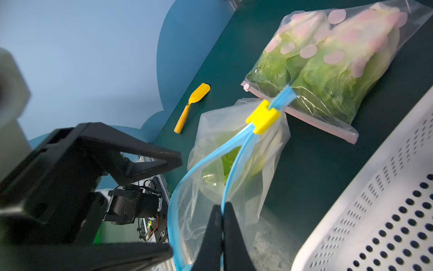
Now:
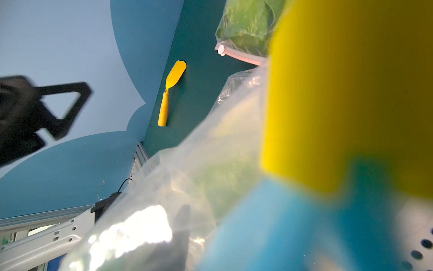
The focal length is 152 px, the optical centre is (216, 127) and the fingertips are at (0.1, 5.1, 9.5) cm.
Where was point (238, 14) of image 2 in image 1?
[266, 70]
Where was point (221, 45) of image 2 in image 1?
[247, 84]
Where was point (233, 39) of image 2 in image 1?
[259, 83]
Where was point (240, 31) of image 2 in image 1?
[265, 80]
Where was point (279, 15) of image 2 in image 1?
[294, 79]
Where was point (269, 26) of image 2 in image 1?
[287, 84]
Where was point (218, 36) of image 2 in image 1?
[247, 78]
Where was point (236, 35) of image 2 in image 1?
[262, 82]
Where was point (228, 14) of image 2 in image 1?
[259, 67]
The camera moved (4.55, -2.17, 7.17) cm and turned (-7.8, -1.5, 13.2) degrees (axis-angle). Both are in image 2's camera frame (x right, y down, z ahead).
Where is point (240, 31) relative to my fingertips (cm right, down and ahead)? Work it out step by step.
Match in image 1: (265, 80)
Lens distortion: small, but non-square pixels can throw off triangulation
Estimated depth ~ 21.1 cm
Right of the camera ~ 3.2 cm
Down from the camera ~ -12.4 cm
From the fingertips = (right, down, depth) - fingertips = (3.2, -12.4, 21.1) - (0.1, 5.1, 9.5) = (3.1, -17.5, 11.6) cm
Between the fingers? no
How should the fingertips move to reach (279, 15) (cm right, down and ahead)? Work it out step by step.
Match in image 1: (294, 79)
Lens distortion: small, but non-square pixels can throw off triangulation
Estimated depth ~ 17.1 cm
Right of the camera ~ 7.0 cm
Down from the camera ~ -11.8 cm
From the fingertips = (right, down, depth) - fingertips = (7.0, -11.8, 17.1) - (0.1, 5.1, 9.5) = (6.9, -16.9, 7.6) cm
Between the fingers? no
